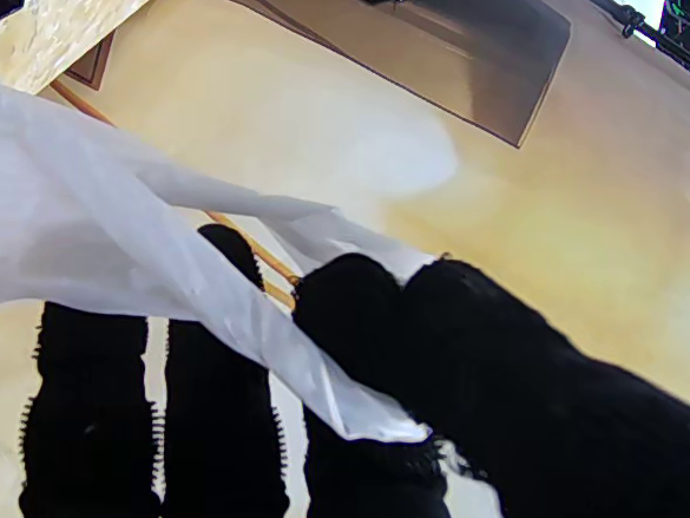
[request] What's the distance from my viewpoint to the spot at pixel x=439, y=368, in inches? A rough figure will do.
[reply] 3 inches
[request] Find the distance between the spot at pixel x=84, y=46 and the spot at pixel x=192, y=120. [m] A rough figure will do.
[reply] 0.12 metres
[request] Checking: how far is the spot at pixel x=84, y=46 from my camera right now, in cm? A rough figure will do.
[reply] 57 centimetres
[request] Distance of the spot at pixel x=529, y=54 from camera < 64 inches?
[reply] yes
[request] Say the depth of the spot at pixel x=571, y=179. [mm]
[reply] 684 millimetres
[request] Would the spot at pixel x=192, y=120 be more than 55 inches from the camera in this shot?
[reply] no
